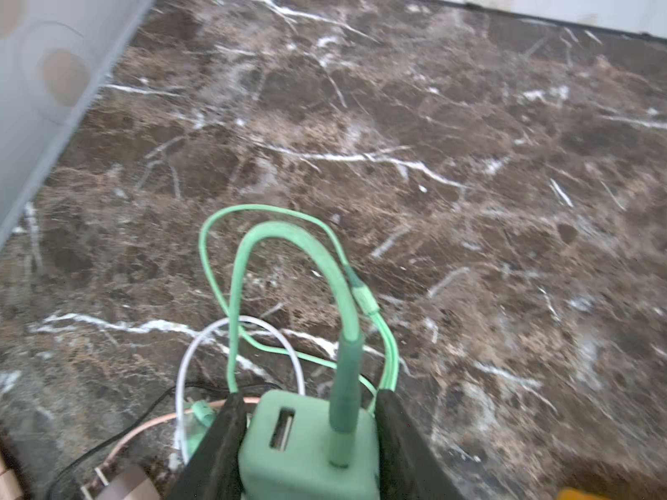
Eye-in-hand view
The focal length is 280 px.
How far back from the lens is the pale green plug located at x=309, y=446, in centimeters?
Around 7.6 cm
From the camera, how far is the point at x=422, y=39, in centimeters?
Around 31.5 cm
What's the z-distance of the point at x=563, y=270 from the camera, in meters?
Around 0.246 m
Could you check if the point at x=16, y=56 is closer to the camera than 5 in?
Nope
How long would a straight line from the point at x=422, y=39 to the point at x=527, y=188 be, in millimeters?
Around 186 mm
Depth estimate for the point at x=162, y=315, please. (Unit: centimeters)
Around 22.0 cm
